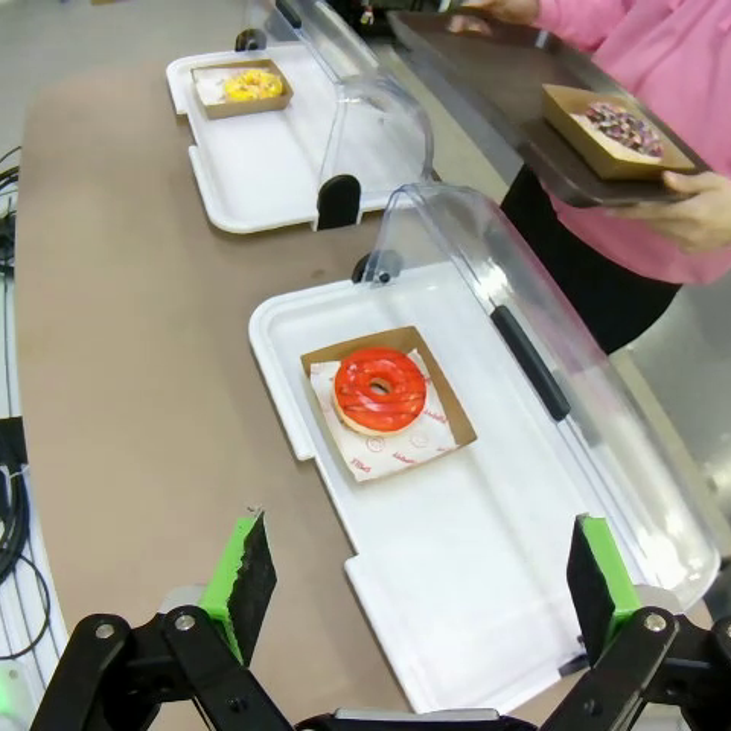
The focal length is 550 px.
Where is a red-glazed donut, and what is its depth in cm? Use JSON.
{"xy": [379, 387], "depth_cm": 53.1}
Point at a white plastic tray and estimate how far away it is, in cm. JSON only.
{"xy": [460, 539], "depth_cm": 49.4}
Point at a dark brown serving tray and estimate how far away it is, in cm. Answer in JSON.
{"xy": [497, 69], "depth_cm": 56.7}
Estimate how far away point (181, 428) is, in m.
0.493
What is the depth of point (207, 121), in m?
0.721
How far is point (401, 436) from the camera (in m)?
0.530
